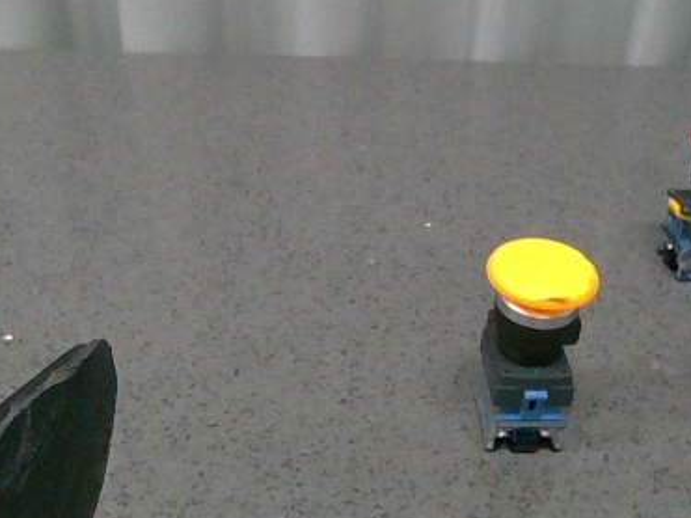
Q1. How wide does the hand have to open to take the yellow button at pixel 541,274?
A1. 3.8 cm or so.

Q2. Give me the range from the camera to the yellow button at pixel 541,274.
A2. About 26.1 cm from the camera.

